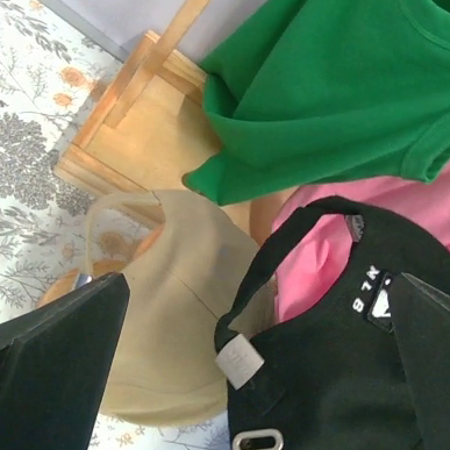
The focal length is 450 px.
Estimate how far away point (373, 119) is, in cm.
40.1
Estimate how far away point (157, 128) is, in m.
0.609
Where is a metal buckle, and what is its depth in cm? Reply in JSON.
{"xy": [259, 444], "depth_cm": 19.8}
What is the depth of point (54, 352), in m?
0.098
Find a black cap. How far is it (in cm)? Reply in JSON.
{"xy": [358, 407], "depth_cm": 19.7}
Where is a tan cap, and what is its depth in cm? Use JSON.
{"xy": [166, 313], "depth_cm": 29.1}
